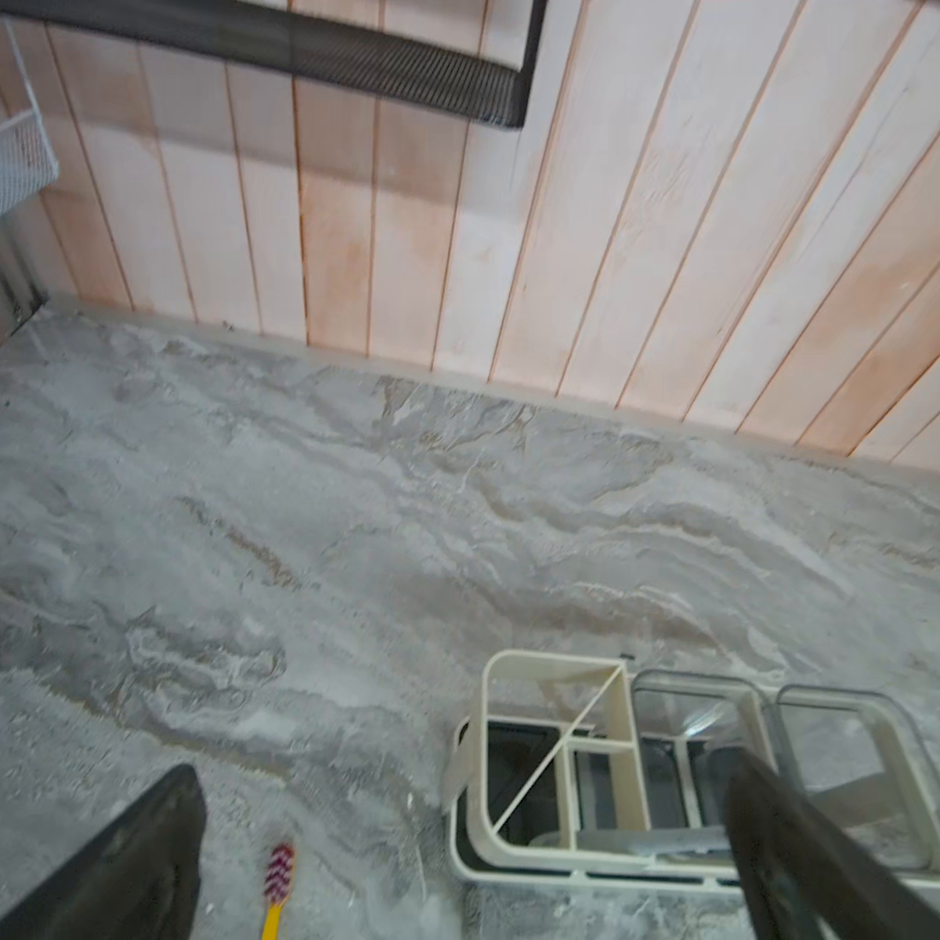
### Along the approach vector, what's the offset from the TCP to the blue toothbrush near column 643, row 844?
6.9 cm

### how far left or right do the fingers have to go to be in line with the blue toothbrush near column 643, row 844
right by 7.5 cm

